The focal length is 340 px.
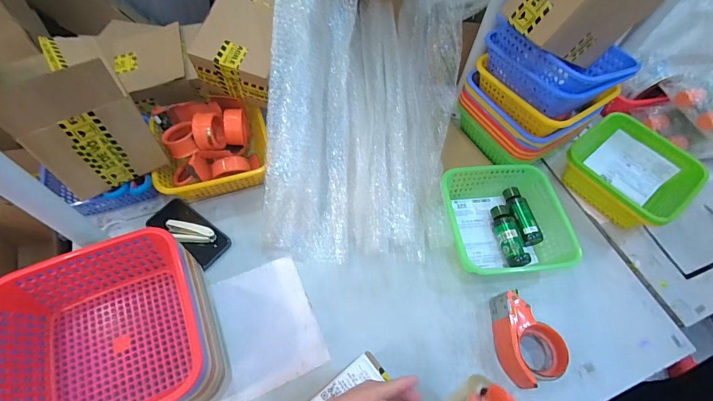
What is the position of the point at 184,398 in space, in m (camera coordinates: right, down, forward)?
(-0.199, 0.229, 0.397)

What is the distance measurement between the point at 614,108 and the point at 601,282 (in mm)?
480

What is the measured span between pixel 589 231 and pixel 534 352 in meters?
0.300

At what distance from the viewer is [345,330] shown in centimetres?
60.3

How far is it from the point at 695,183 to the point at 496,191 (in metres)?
0.383

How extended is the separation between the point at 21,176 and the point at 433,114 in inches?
26.05

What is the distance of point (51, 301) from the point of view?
0.469 meters

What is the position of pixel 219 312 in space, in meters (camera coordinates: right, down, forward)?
(-0.240, 0.197, 0.603)

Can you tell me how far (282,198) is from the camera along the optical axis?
0.644 metres

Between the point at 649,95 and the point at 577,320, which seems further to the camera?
the point at 649,95

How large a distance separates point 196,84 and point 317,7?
0.988ft

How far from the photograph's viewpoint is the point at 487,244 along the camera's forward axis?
0.705 metres

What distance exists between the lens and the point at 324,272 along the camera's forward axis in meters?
0.650

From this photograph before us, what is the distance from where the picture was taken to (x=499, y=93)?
27.15 inches

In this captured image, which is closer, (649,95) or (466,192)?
(466,192)

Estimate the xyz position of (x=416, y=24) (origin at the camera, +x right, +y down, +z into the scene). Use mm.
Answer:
(127, -370, 723)

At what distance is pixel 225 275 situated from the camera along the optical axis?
2.078ft

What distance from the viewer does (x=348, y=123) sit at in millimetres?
696

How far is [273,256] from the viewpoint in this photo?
0.652 meters

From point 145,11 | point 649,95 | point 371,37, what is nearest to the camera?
point 371,37

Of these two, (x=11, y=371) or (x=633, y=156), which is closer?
(x=11, y=371)

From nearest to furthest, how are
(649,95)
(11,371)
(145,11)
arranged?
(11,371)
(649,95)
(145,11)

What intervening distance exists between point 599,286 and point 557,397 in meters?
0.230
